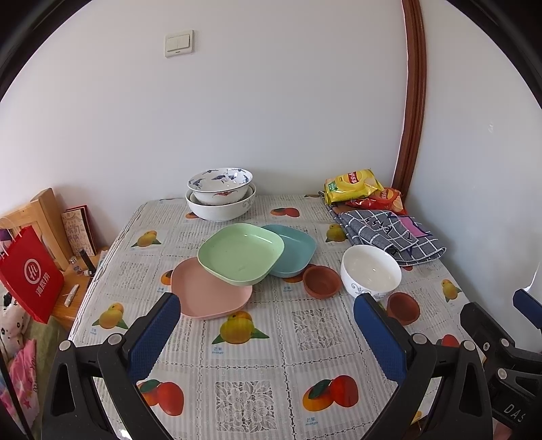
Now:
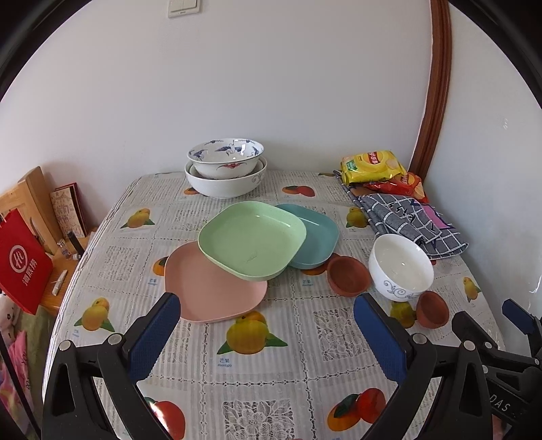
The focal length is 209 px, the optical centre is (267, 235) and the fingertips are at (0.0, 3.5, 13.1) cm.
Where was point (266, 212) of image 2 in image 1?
[252, 232]
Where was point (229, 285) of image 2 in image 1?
[222, 290]
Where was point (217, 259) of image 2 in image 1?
[213, 269]
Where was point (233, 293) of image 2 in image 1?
[225, 296]
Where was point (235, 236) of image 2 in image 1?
[227, 252]
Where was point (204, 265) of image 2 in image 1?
[202, 275]
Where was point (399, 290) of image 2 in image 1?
[365, 291]
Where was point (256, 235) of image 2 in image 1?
[244, 250]
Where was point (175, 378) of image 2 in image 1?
[178, 364]
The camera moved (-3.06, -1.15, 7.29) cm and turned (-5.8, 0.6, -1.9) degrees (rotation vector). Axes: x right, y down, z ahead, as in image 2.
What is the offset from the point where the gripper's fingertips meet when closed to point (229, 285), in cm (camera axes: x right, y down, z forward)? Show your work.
Match in image 1: (222, 290)
Lens distortion: too large to triangulate
Estimated depth ≈ 29.2 cm
Right of the camera ≈ -5.5 cm
Down from the camera ≈ 7.1 cm
Offset = (right, down, depth) − fingertips = (-5.5, 7.1, 29.2) − (0.0, 3.5, 13.1) = (-5.5, 3.6, 16.1) cm
Is that point where the fingertips would close? no
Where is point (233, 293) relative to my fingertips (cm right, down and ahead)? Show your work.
Match in image 1: (225, 296)
Lens distortion: too large to triangulate
Estimated depth ≈ 28.3 cm
Right of the camera ≈ -4.8 cm
Down from the camera ≈ 8.1 cm
Offset = (right, down, depth) − fingertips = (-4.8, 8.1, 28.3) − (0.0, 3.5, 13.1) = (-4.8, 4.6, 15.2) cm
Is that point where the fingertips would close? no
